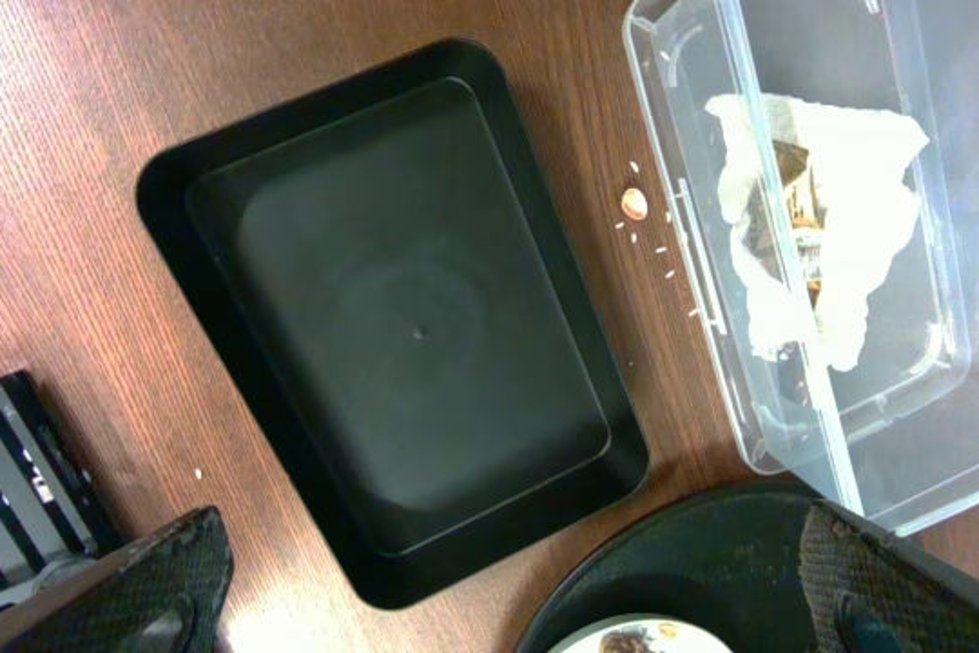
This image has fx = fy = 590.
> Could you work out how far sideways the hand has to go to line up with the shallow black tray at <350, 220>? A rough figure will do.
I need to move sideways to line up with the shallow black tray at <350, 220>, and the move is 0.10 metres to the left.
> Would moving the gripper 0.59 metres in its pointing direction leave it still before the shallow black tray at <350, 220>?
no
